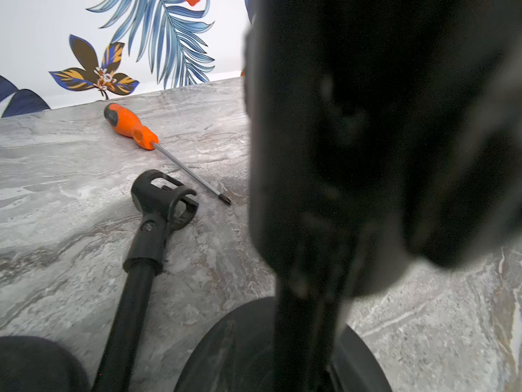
If this photo were flipped left-to-right, would the round black base disc at pixel (209, 386) appear to the left or right of the orange-handled screwdriver at pixel (123, 120)?
Answer:
left
Would a gripper moving from the round black base disc at pixel (209, 386) to the orange-handled screwdriver at pixel (123, 120) need to go leftward in the frame?
Answer:
yes
